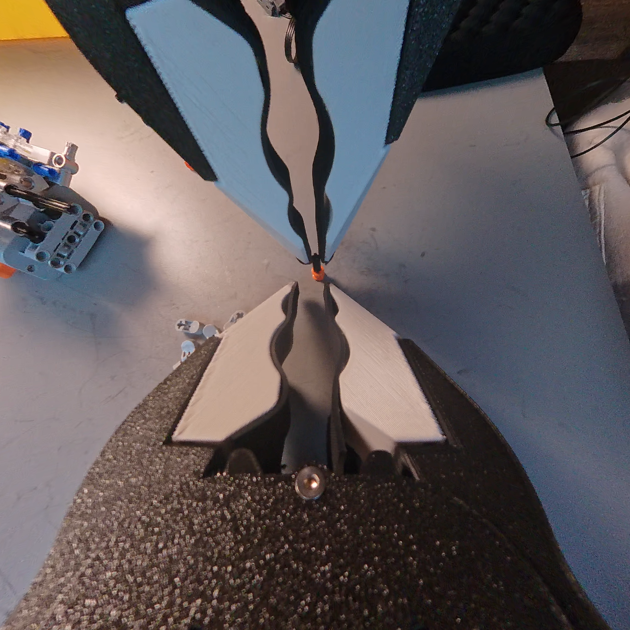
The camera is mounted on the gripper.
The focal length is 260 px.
Along the viewing direction, how far away is point [602, 560] in inches? Number only. -> 4.7
Compute the depth of point [481, 413] in camera coordinates. In inches, please. Number only. -> 2.8
Which lies at the greater depth: point [583, 251] or point [379, 385]? -> point [583, 251]
closer one? point [23, 441] / point [610, 178] -> point [23, 441]
Could you work out the distance between point [610, 178] and point [379, 385] in inches? Number only. -> 8.9
How far away does point [26, 230] sit from the point where this was shot in inches? Number only. -> 5.2
